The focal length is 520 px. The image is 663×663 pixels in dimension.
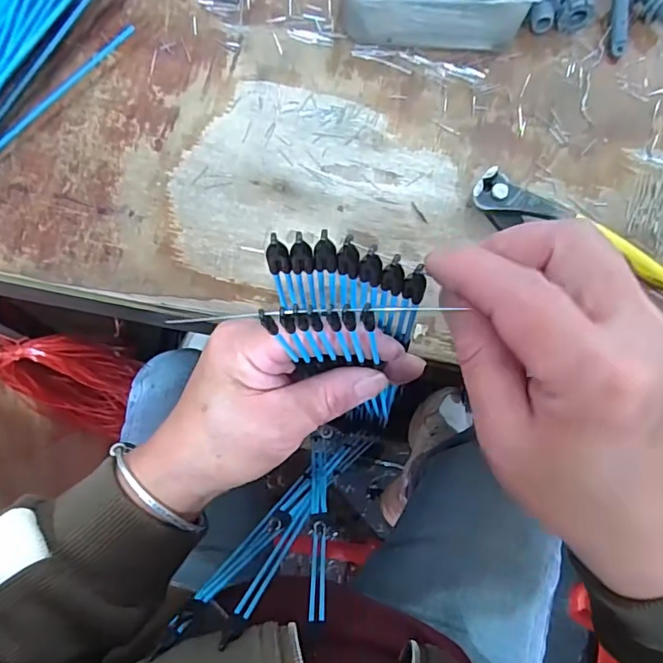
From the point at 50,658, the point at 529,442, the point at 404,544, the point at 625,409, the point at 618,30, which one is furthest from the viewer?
the point at 404,544

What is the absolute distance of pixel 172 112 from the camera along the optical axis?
0.359m

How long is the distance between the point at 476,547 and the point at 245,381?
288 millimetres

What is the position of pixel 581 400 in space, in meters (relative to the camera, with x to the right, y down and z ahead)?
(0.072, 0.021, 0.147)

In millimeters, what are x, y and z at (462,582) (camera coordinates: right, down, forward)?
(108, 208, 399)

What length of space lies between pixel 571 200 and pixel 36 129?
34.6 centimetres

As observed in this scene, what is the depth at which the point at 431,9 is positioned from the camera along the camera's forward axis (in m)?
0.364

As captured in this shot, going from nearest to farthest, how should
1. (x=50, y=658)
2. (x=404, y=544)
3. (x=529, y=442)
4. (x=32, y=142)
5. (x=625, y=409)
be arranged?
1. (x=625, y=409)
2. (x=529, y=442)
3. (x=50, y=658)
4. (x=32, y=142)
5. (x=404, y=544)

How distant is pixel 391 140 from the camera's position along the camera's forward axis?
0.364 m

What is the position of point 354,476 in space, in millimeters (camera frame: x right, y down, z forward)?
(51, 314, 1070)

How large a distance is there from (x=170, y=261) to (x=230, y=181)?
65 mm

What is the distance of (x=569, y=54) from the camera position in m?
0.394

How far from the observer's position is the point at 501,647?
37.8cm

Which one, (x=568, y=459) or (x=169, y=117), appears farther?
(x=169, y=117)

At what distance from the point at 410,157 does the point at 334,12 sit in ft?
0.385

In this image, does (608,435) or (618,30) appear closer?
(608,435)

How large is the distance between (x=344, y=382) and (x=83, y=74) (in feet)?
0.908

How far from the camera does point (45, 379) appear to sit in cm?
61.8

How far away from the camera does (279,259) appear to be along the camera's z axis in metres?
0.193

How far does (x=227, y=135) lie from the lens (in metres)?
0.357

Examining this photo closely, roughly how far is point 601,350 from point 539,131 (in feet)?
0.904

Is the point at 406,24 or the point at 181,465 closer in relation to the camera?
the point at 181,465

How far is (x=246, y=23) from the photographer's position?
1.255ft
